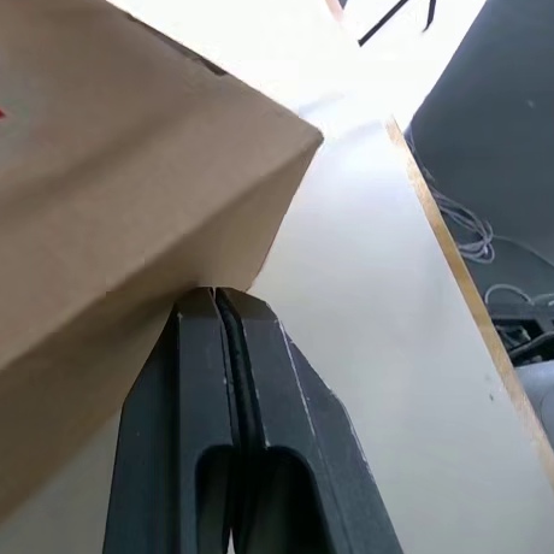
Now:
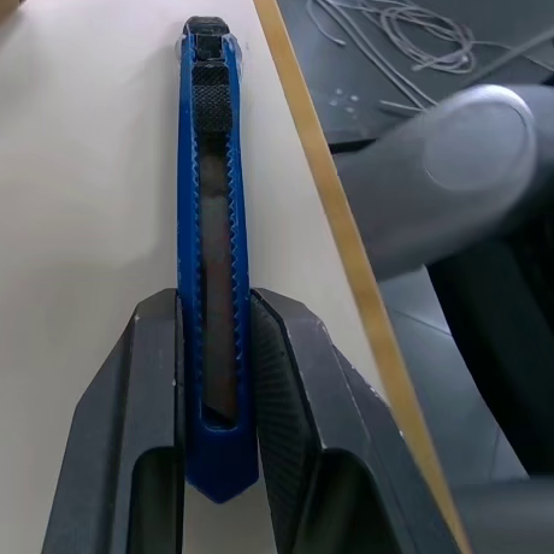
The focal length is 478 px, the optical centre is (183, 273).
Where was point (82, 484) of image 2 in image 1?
on the gripper
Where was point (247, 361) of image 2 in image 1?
moved
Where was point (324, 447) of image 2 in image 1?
on the gripper
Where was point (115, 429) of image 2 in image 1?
on the gripper
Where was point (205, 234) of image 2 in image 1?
moved
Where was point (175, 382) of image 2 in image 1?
on the gripper
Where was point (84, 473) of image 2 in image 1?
on the gripper
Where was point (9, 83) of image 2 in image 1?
hidden
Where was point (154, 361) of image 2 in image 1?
on the gripper
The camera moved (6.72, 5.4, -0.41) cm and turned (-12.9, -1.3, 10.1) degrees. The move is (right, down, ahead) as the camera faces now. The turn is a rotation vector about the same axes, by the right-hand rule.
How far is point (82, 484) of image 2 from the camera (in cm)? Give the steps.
In image 1: it moves with the camera, so can't triangulate
Depth by eye ≈ 5.8 cm
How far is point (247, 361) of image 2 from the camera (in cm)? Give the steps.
In image 1: it moved, so can't triangulate
Depth by eye ≈ 8.7 cm
